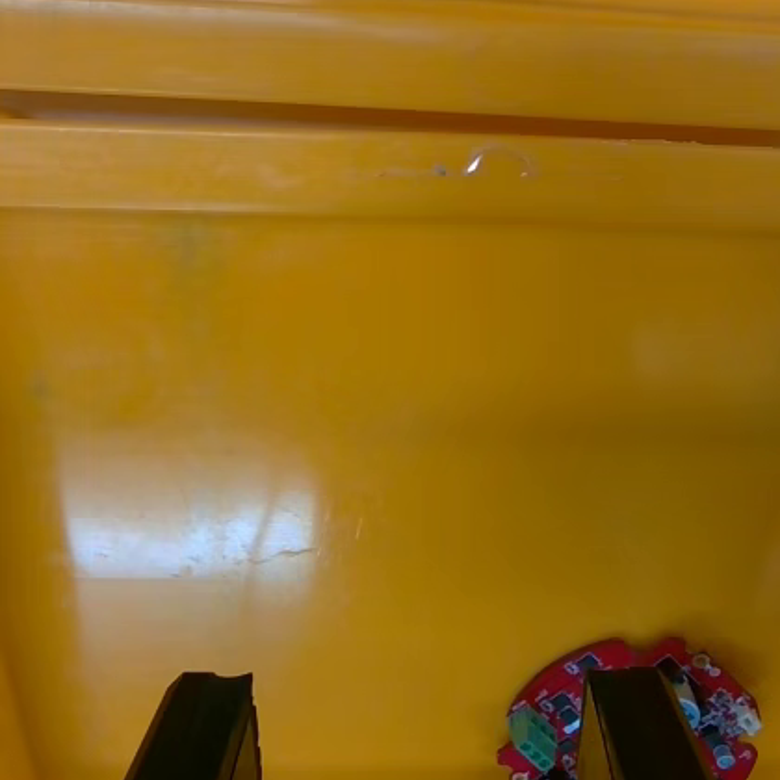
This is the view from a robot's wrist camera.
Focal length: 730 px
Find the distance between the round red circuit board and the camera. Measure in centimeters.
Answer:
around 26.0cm
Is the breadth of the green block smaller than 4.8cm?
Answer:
yes
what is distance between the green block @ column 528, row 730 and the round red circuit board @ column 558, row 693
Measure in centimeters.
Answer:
around 1.7cm
